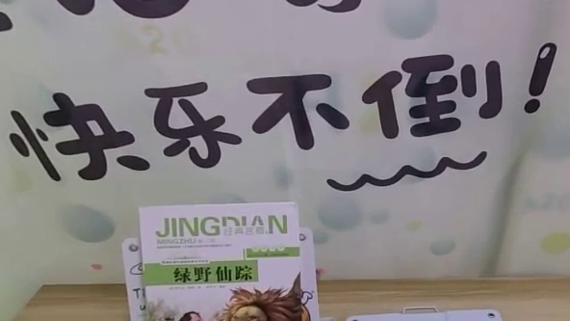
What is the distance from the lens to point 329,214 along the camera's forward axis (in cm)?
61.4

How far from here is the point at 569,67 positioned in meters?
0.491

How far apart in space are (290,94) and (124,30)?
17.0cm

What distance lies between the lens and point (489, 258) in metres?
0.636

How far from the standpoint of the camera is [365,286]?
655 mm

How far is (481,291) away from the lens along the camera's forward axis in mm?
619

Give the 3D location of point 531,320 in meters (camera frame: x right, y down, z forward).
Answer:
(0.328, 0.236, 0.545)

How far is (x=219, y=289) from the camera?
0.519m

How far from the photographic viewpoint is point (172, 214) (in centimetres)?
53.0

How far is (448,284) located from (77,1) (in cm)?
58.0

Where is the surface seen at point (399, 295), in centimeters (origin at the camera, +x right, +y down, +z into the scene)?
(16.2, 21.4, 62.8)

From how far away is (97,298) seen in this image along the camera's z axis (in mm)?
703

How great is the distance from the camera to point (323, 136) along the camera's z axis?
0.564m

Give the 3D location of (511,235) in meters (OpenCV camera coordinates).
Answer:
(0.331, 0.118, 0.619)

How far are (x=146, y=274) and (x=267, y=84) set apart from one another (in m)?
0.265
